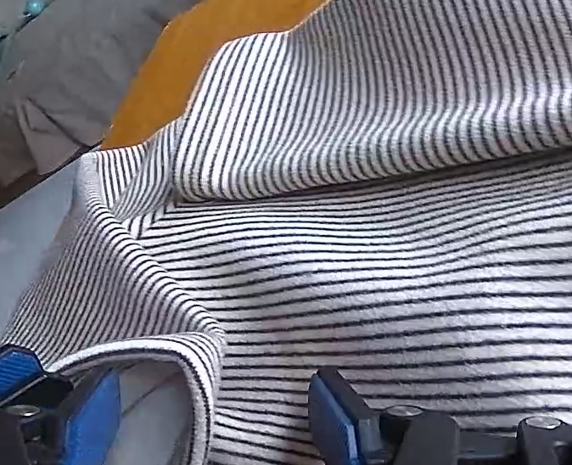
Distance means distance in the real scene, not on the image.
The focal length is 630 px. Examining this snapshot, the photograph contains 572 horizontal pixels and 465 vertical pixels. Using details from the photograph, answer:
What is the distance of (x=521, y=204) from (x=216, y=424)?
9.6 cm

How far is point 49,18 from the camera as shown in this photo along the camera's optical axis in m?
1.51

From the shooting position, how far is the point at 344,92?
21.7 centimetres

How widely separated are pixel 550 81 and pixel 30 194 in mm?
861

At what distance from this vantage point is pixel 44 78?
1299 mm

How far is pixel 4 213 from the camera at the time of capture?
0.94m

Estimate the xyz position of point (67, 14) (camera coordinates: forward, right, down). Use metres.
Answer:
(1.378, -0.509, -0.521)

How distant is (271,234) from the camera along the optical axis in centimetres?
19.5

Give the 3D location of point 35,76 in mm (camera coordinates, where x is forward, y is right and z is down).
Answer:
(1334, -565, -359)

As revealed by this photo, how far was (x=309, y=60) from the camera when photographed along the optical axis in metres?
0.24

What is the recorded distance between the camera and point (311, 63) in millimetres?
235

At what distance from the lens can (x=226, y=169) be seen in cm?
22.1

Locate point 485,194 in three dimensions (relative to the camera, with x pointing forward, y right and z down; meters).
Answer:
(0.168, 0.055, -0.010)

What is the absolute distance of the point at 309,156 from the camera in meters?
0.20

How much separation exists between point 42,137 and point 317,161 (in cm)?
135.3
